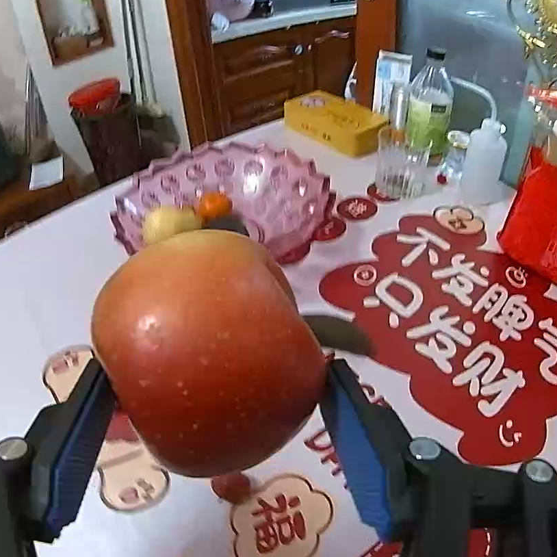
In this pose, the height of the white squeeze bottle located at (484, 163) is 11.9 cm.
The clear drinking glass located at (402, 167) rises 6.4 cm from the work surface.
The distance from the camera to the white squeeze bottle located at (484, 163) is 50.9 cm.
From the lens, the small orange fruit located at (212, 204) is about 55.4 cm away.
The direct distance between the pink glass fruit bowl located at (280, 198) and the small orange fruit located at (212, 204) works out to 9.5 cm.
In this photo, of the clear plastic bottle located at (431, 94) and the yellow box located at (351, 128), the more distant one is the yellow box.
